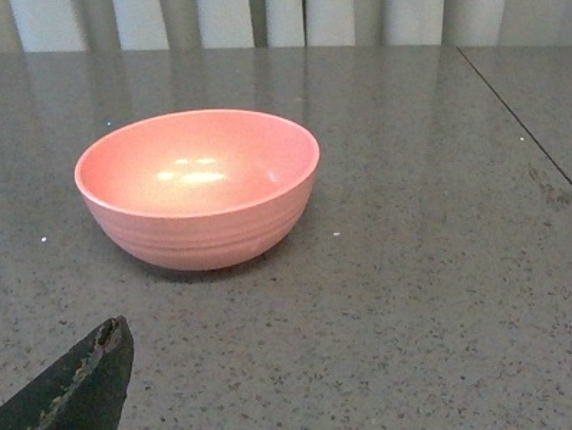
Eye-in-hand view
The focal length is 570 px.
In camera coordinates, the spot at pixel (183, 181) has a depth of 39.0 cm.
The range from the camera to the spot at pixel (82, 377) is 8.3 cm.
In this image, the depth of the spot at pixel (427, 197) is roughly 38.8 cm.
